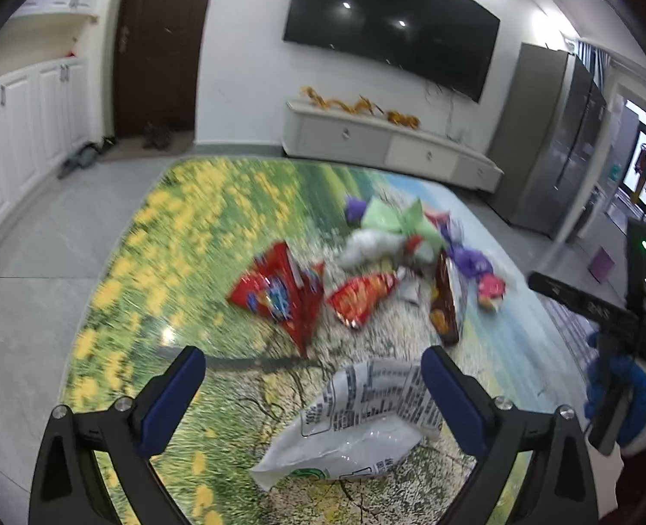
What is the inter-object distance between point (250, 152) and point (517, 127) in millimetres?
2227

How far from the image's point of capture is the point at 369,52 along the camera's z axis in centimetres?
127.2

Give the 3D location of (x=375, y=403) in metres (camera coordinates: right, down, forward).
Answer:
(0.031, 0.081, 0.136)

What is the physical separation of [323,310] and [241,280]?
2.97 inches

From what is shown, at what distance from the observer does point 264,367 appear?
177mm

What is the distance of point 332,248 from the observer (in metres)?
0.296

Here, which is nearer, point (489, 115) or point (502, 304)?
point (502, 304)

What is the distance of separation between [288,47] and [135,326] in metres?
1.732

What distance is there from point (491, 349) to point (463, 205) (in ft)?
1.206

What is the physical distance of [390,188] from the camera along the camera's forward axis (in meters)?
0.466

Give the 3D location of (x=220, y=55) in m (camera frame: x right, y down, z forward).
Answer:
(-0.610, -1.282, 1.159)

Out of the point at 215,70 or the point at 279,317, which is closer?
the point at 279,317

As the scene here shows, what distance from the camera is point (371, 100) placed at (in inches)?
61.79

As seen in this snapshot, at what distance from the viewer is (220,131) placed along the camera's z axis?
5.028 feet

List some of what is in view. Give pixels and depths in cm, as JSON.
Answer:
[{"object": "red snack bag", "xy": [278, 290], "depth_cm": 19.9}, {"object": "white printed bag", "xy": [360, 424], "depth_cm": 13.1}, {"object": "brown wrapper", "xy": [446, 299], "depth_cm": 23.3}, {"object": "orange-red wrapper", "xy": [360, 298], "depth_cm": 22.6}]

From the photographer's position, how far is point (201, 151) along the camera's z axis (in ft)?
5.163

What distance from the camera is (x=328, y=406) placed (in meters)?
0.120

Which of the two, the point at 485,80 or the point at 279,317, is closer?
the point at 279,317
